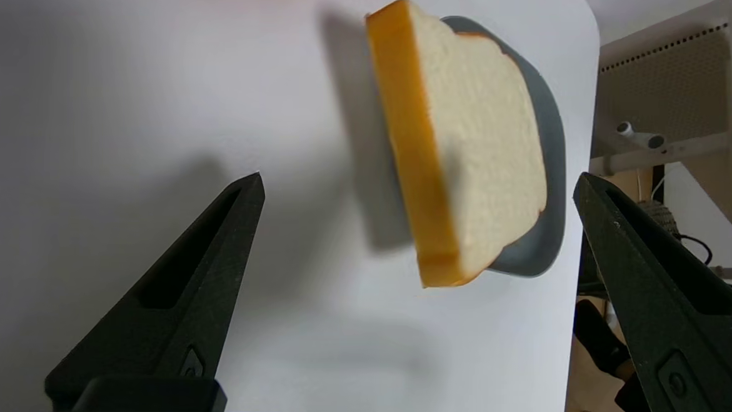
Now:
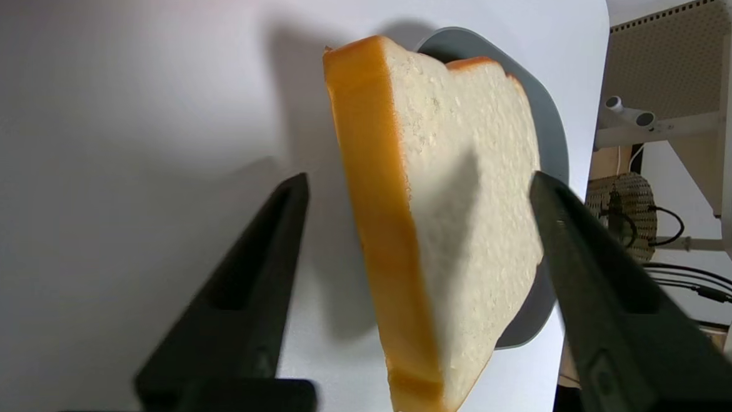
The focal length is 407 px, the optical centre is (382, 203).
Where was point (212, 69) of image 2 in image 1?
[284, 37]
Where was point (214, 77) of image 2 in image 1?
[285, 43]
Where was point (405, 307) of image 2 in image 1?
[428, 192]
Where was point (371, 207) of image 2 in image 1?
[401, 119]
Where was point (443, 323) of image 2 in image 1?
[458, 206]
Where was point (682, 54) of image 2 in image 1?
[687, 81]
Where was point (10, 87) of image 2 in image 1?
[164, 35]
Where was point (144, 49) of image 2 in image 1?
[241, 20]
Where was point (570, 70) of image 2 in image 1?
[565, 71]
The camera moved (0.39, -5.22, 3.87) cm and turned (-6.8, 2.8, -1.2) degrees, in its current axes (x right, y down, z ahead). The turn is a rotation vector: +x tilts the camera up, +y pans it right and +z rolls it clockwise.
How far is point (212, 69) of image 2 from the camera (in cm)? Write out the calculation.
Match in image 1: (284, 37)
Lens distortion: small
With the camera's turn undone = (284, 37) rotated by (6.8, -2.8, 1.2) degrees = (260, -28)
Shift in y = -28 - 69 = -97 px
Pixels from centre = -28 - 203 = -231 px
Depth = (focal length × move down - pixels from centre × move ahead) / shift = (407 × (-5.22) - (-231) × 3.87) / (-97) = (-2124.54 - (-893.97)) / (-97) = -1230.57 / (-97) = 12.7 cm
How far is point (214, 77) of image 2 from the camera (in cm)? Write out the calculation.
Match in image 1: (285, 43)
Lens distortion: small
With the camera's turn undone = (285, 43) rotated by (6.8, -2.8, 1.2) degrees = (262, -21)
Shift in y = -21 - 77 = -98 px
Pixels from centre = -21 - 203 = -224 px
Depth = (focal length × move down - pixels from centre × move ahead) / shift = (407 × (-5.22) - (-224) × 3.87) / (-98) = (-2124.54 - (-866.88)) / (-98) = -1257.66 / (-98) = 12.8 cm
